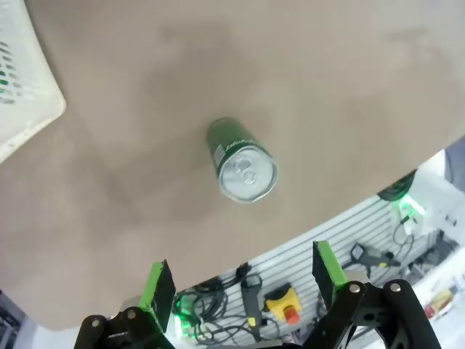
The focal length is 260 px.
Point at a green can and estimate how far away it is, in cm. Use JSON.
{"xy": [245, 167], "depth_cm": 22.1}
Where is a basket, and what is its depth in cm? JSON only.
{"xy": [31, 97], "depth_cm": 21.2}
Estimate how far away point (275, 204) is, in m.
0.401
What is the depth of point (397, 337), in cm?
7.3
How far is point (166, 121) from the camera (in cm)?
32.0
